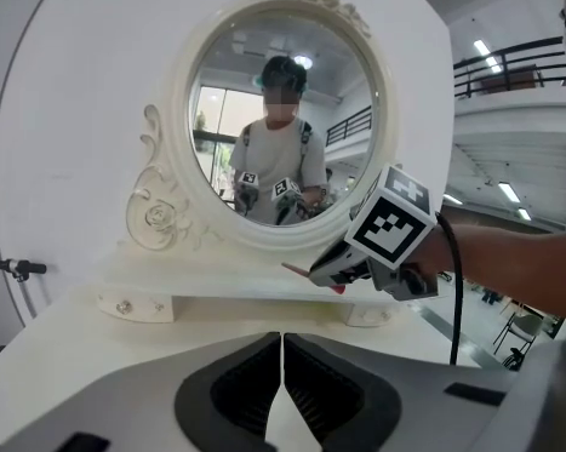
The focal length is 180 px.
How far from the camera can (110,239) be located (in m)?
0.34

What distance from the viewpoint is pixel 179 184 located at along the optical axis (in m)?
0.34

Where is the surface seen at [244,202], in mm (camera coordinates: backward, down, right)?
(-413, -53, -88)

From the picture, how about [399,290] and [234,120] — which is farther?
[234,120]

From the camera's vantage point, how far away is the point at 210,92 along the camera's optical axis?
34.2 centimetres

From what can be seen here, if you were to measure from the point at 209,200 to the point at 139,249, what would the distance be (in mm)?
199

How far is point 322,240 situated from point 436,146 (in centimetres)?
55.4

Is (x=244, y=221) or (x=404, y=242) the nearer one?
(x=404, y=242)

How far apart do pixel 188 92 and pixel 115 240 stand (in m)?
0.37

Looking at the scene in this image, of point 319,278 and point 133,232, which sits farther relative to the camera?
point 133,232

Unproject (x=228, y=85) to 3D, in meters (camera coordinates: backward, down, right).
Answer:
(-0.351, -0.317, -0.119)

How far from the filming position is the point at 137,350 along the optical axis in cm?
21.2

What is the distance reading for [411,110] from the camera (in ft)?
1.42

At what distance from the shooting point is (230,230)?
0.38 m

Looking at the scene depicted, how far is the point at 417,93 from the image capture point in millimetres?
432

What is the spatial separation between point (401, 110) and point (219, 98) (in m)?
0.47

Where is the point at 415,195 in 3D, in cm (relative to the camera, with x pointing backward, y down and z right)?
(-15.6, -3.1, 12.7)

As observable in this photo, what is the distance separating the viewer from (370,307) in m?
0.38

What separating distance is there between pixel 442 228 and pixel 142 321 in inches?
19.15

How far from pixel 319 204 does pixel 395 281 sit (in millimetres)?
292

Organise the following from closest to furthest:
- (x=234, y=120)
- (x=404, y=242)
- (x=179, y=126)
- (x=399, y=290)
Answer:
(x=404, y=242)
(x=399, y=290)
(x=179, y=126)
(x=234, y=120)

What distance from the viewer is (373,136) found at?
44.2 centimetres

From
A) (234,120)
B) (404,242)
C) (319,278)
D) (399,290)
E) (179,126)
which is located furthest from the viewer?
(234,120)
